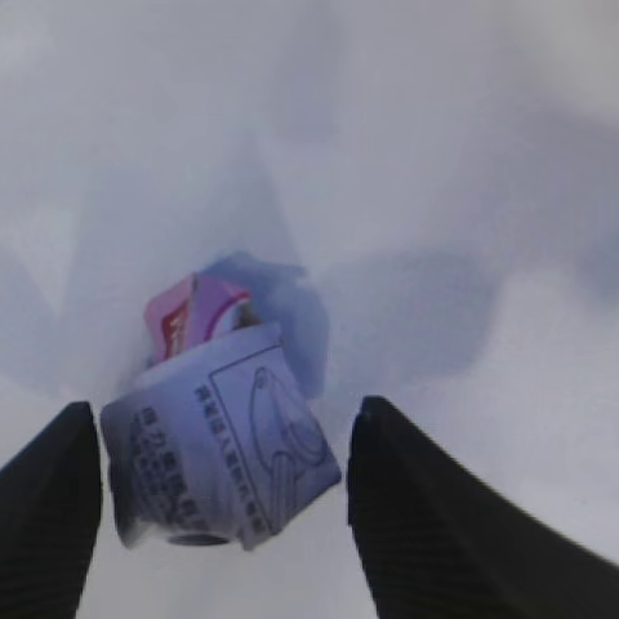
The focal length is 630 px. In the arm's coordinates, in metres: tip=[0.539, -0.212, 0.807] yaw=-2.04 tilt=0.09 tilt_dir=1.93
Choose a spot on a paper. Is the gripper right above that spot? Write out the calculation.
Paper: at (221, 454)
Where the gripper would land: (219, 417)
Gap right in the picture: about 0.001 m
Gap up in the picture: about 0.007 m (measured in the arm's xy plane; from this camera angle, the point appears below the landing spot)
Picture right, in the arm's axes = (cos(yaw), sin(yaw)) = (cos(-2.04), sin(-2.04)) = (-0.452, -0.892)
Picture up, in the arm's axes = (-sin(yaw), cos(yaw)) = (0.892, -0.452)
Move = gap right * picture right + gap up * picture up = 0.001 * (-0.452, -0.892) + 0.007 * (0.892, -0.452) = (0.006, -0.004) m
New position = tip + move = (0.539, -0.212) + (0.006, -0.004) = (0.545, -0.216) m
Length of the move = sqrt(0.006^2 + (-0.004)^2) = 0.007 m
Lined up (within 0.02 m)? 0.007 < 0.02, so yes
